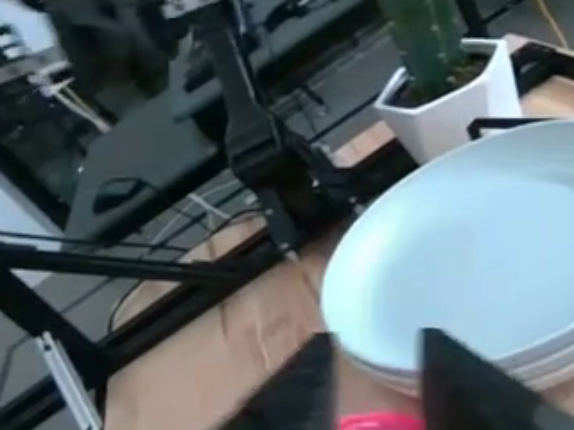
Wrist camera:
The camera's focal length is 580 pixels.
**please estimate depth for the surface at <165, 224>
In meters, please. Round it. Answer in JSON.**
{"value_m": 1.09}

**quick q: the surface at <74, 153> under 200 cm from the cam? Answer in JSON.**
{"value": false}

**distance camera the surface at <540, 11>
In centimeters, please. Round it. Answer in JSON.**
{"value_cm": 291}

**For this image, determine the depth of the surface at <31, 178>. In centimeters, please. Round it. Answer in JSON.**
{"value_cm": 359}

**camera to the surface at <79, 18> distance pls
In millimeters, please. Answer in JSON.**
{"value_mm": 392}

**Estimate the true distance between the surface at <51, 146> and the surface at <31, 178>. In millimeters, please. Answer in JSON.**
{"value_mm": 260}

